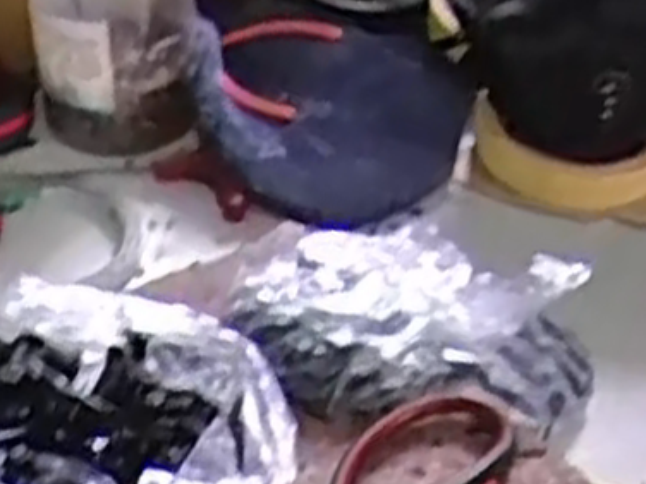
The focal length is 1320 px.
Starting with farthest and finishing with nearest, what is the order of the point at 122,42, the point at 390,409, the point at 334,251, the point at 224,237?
the point at 122,42, the point at 224,237, the point at 334,251, the point at 390,409

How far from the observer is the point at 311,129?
2.350 feet

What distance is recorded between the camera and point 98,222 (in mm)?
660

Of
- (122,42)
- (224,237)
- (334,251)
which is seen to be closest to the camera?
(334,251)

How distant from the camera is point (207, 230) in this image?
0.650 metres

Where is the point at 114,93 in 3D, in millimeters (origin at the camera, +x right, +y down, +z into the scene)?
(-109, -78, 684)

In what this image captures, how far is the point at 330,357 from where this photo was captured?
20.22 inches

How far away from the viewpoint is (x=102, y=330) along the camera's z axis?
1.693 feet

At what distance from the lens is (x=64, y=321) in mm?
517

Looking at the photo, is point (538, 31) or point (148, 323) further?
point (538, 31)

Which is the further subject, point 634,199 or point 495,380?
point 634,199

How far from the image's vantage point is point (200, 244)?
63.6cm

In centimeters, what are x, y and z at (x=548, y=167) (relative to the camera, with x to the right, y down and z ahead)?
(10.8, -3.6, 65.6)

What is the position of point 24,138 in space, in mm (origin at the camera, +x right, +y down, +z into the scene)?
(-164, -58, 718)

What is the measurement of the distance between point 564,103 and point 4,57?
1.042 feet

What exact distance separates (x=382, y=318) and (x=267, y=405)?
0.233 ft

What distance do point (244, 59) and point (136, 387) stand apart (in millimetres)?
290

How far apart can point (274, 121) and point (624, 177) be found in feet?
0.604

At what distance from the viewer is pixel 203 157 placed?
678 millimetres

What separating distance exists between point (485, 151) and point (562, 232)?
5.6 centimetres

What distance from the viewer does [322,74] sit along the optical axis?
0.740 metres

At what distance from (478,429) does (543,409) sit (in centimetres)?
4.1
